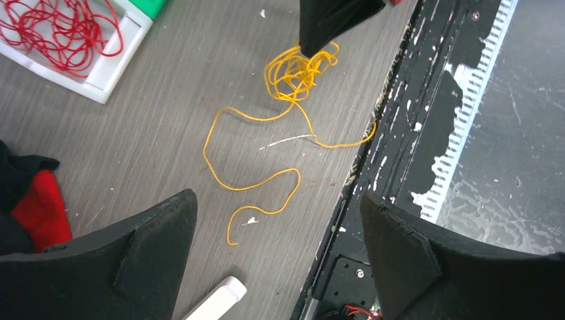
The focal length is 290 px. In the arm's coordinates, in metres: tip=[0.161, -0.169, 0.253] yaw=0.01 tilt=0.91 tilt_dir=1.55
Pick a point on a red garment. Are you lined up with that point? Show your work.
Red garment: pixel (38, 211)
Where the gripper would land, going straight down: (271, 180)
Offset right in the picture ≈ -0.294 m
Offset up in the picture ≈ -0.039 m
Picture right, in the arm's axes = (cos(yaw), sin(yaw)) = (cos(0.01), sin(0.01)) = (1.000, 0.010)
Picture up, in the arm's axes = (-sin(yaw), cos(yaw)) = (-0.010, 1.000)
Move = offset right × picture right + offset up × picture up = -0.294 × (1.000, 0.010) + (-0.039) × (-0.010, 1.000) = (-0.294, -0.042) m
Target = tip + move = (0.161, -0.169) + (-0.294, -0.042) = (-0.133, -0.211) m
Distance to move = √((-0.294)² + (-0.042)²) = 0.297 m
Lined up (within 0.02 m)? 0.297 ≥ 0.02, so no
